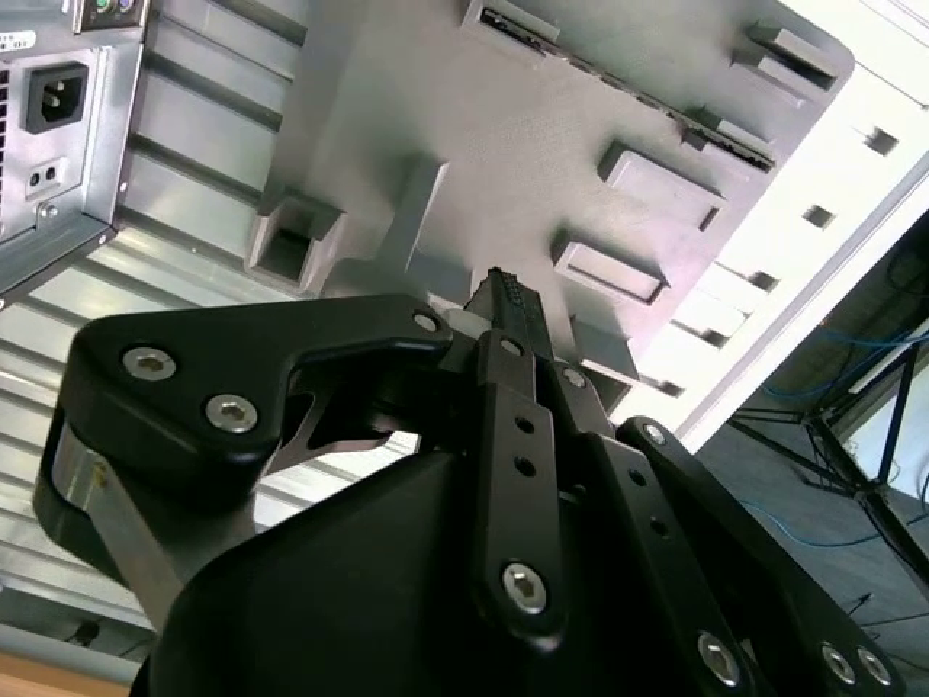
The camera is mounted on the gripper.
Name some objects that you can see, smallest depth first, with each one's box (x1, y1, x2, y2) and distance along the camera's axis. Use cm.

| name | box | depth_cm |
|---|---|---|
| metal power supply unit | [0, 0, 150, 309] | 22.7 |
| gray metal panel | [160, 0, 299, 80] | 24.7 |
| gray metal panel | [273, 0, 854, 359] | 25.1 |
| gray metal panel | [150, 17, 289, 113] | 25.7 |
| ribbed metal sheet | [0, 0, 414, 626] | 26.0 |
| white metal frame | [613, 0, 929, 450] | 26.9 |
| gray metal panel | [136, 76, 274, 190] | 27.0 |
| gray metal panel | [125, 154, 254, 257] | 29.1 |
| gray metal panel | [33, 269, 167, 319] | 31.9 |
| gray metal panel | [0, 305, 75, 363] | 33.6 |
| black metal stand | [729, 343, 929, 598] | 110.2 |

